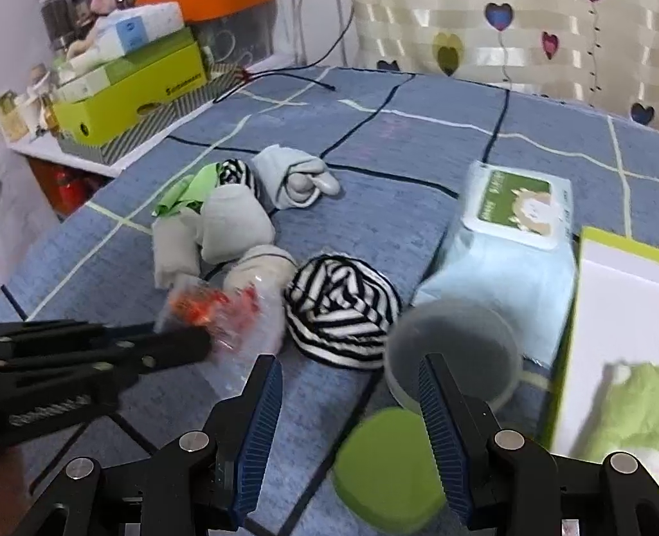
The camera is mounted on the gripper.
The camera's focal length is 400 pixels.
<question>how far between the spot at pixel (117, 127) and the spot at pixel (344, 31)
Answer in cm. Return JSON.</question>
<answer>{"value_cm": 48.5}</answer>
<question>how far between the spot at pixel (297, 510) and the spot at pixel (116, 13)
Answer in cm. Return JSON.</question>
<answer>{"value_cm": 74.3}</answer>
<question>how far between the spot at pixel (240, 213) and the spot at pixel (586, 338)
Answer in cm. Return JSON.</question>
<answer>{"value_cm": 28.4}</answer>
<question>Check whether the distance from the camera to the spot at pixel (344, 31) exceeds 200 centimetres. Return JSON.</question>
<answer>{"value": false}</answer>
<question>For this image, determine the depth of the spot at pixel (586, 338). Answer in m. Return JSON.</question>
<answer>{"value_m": 0.234}</answer>
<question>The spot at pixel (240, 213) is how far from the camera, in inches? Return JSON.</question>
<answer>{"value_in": 12.5}</answer>
